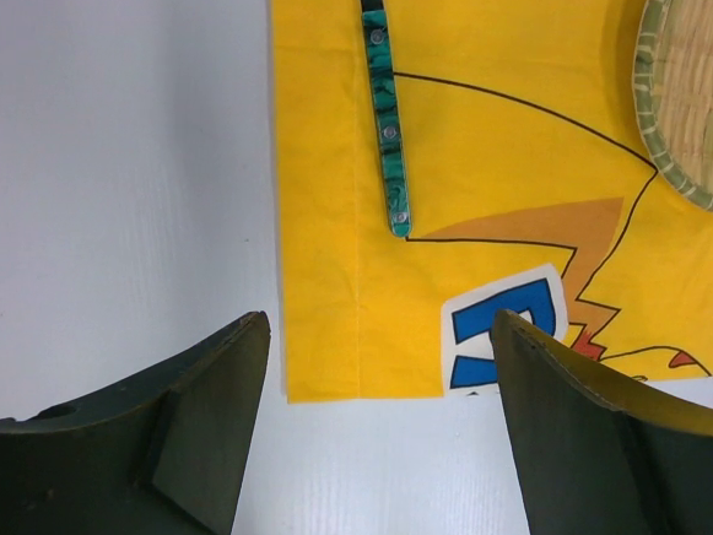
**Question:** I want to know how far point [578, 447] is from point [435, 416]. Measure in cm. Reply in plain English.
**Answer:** distance from point [578, 447] to point [435, 416] is roughly 23.7 cm

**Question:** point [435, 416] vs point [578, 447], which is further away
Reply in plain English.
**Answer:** Of point [435, 416] and point [578, 447], the more remote from the camera is point [435, 416].

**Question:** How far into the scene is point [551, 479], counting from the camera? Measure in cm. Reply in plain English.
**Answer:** As far as I can tell, point [551, 479] is 9.6 cm from the camera.

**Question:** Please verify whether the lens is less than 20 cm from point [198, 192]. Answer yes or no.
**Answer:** no

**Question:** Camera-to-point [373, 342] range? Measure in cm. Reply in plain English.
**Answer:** The estimated depth of point [373, 342] from the camera is 29.0 cm.

